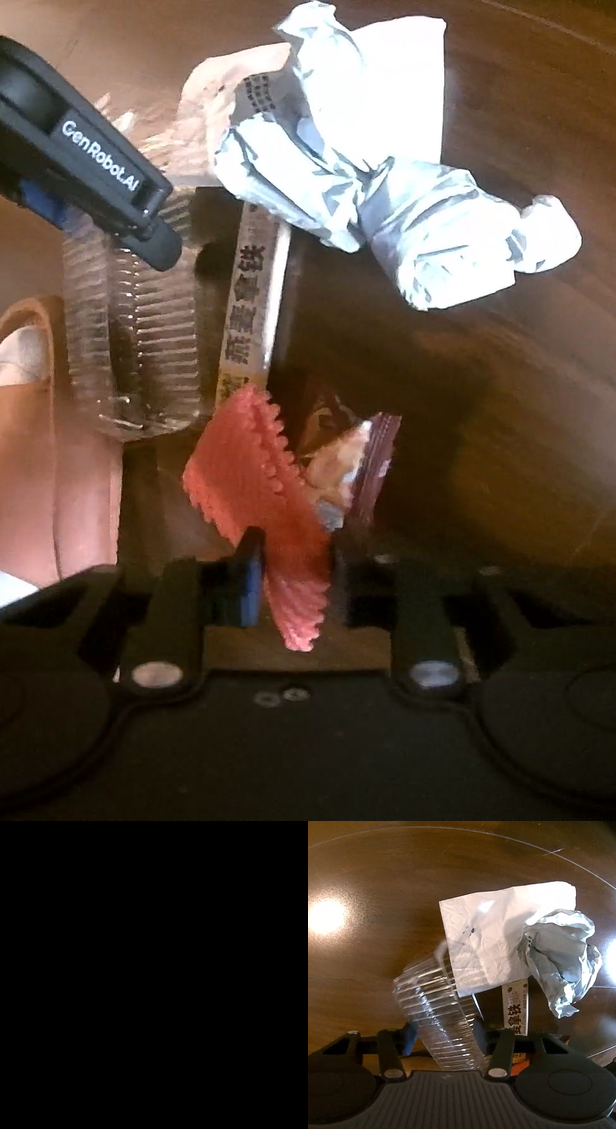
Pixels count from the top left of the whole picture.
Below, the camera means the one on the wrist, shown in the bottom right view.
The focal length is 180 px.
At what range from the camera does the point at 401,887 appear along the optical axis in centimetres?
12.2

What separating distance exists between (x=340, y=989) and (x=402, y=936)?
80 millimetres

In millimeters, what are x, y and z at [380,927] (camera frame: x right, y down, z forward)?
(-65, -39, 129)

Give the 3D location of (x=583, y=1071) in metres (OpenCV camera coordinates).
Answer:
(0.050, 0.037, 0.050)

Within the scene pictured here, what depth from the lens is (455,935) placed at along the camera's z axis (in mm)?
136

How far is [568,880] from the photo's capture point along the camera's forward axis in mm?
138

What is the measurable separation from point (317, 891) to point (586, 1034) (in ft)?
1.24

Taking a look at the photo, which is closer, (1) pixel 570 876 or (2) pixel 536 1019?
(1) pixel 570 876

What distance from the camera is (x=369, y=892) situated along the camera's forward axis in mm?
118

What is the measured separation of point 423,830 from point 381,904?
0.243 feet

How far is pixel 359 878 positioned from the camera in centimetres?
11.3

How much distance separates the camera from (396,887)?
121 millimetres

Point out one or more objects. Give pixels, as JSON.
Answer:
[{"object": "ribbed clear tray", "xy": [443, 1029]}]

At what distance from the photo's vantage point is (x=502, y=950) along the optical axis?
0.14 meters

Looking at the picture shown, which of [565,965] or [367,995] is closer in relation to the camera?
[565,965]

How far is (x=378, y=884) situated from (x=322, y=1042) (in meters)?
0.19

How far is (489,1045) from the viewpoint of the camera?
0.10 meters
